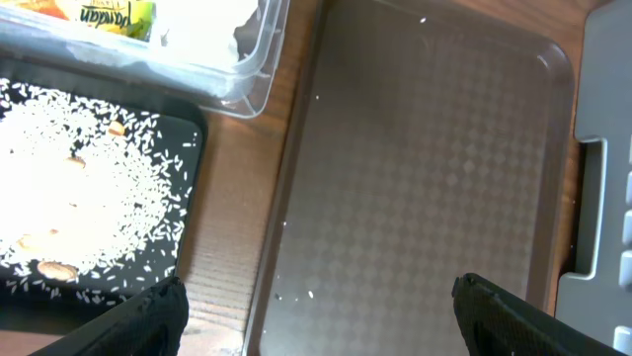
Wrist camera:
**Question:** Tell me the sideways distance I'd have to cover to line up with the dark brown serving tray at 420,186. Answer in inches. Format: JSON Count left as positive.
**Answer:** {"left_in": -4.1}

**Question:** Please tell me the depth of the dark brown serving tray at 420,186 as seen from the camera. Answer in inches. Format: JSON
**Answer:** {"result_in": 12.9}

